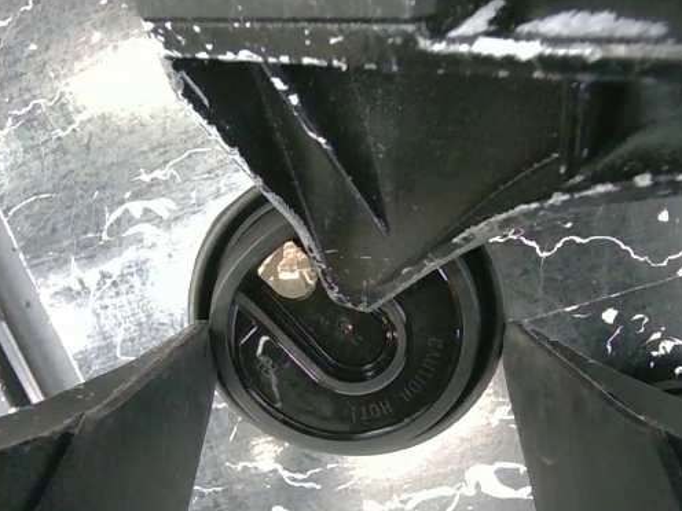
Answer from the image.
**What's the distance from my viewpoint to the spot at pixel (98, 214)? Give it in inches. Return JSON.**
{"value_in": 10.2}

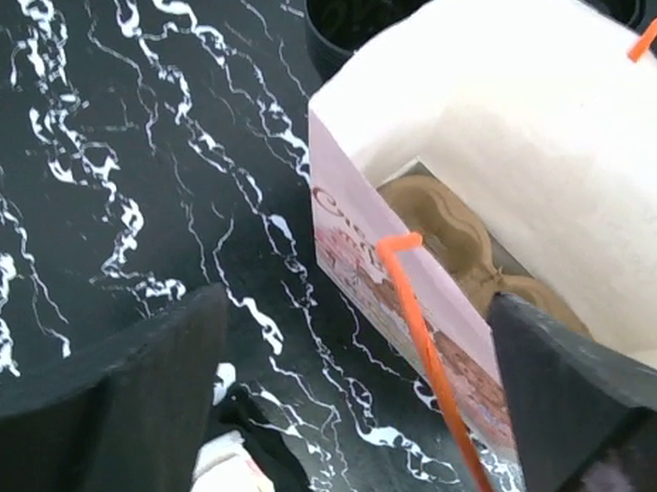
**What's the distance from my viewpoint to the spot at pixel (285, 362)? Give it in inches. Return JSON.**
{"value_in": 17.6}

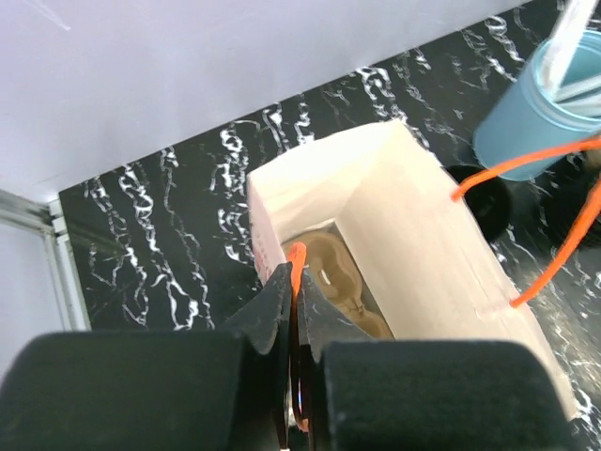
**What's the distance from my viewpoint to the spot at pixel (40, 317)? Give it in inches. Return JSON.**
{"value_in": 19.4}

